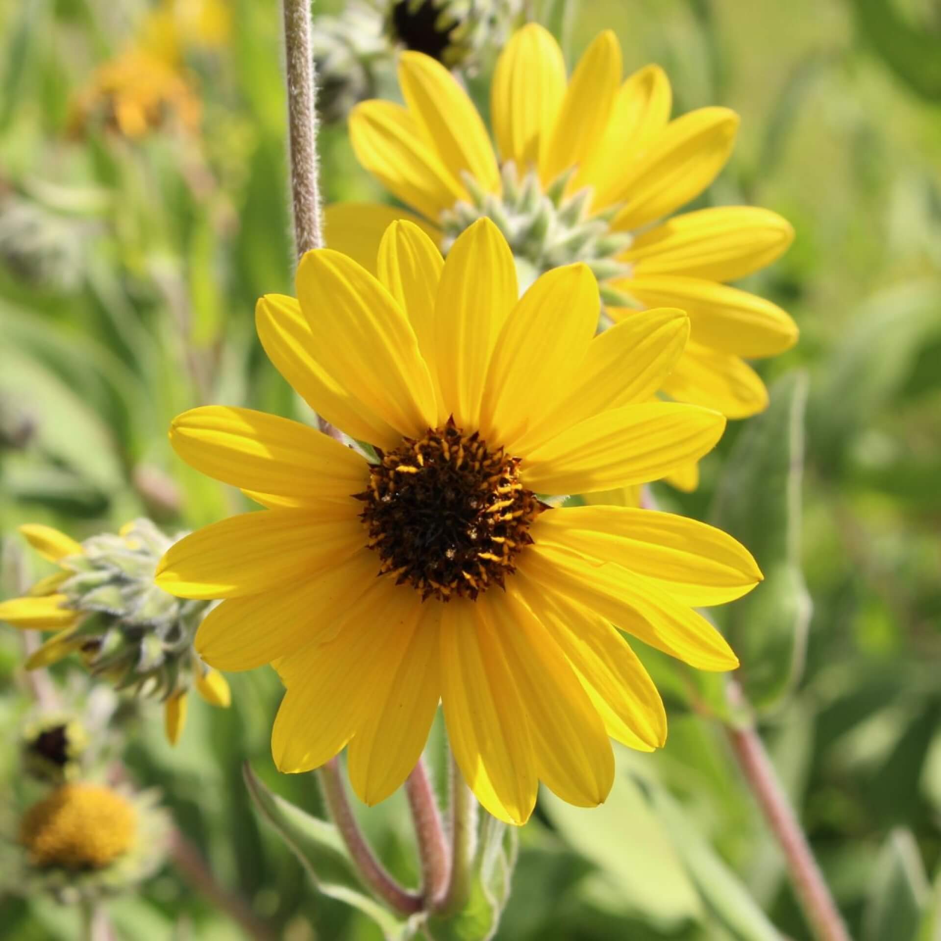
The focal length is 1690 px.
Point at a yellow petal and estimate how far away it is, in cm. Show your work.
Pixel: (484, 716)
Edges: (455, 601), (517, 823)
Size in pixels = sqrt((517 - 455)^2 + (823 - 601)^2) = 230 px
True size ≈ 2.8 cm
Depth = focal length * true size / size in pixels = 1690 * 2.8 / 230 = 20.6 cm
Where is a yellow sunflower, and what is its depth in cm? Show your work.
Pixel: (458, 525)
Edges: (388, 234), (529, 812)
Size in pixels = sqrt((529 - 388)^2 + (812 - 234)^2) = 595 px
True size ≈ 7.2 cm
Depth = focal length * true size / size in pixels = 1690 * 7.2 / 595 = 20.5 cm
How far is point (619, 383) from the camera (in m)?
0.20
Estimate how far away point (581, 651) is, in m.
0.21
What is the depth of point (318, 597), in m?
0.21
